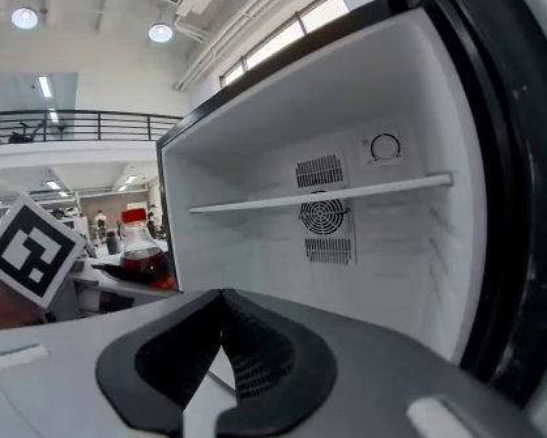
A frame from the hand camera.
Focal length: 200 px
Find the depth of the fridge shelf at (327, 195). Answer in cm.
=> Roughly 19.2 centimetres
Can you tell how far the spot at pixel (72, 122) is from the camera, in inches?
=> Roughly 89.7 inches
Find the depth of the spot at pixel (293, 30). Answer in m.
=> Roughly 2.678 metres
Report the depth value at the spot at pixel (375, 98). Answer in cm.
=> Roughly 21.0 centimetres
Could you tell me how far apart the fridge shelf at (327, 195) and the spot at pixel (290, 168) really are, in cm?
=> Roughly 21.5 centimetres
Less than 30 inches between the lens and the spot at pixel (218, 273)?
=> Yes
